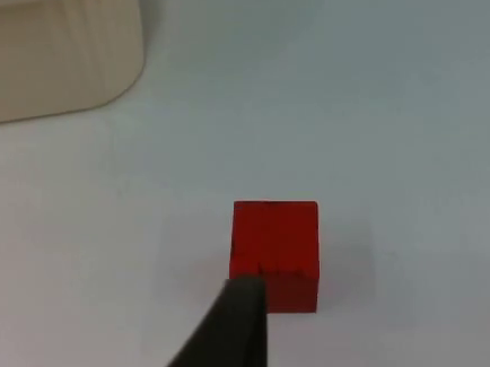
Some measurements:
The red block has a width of 4.8 centimetres.
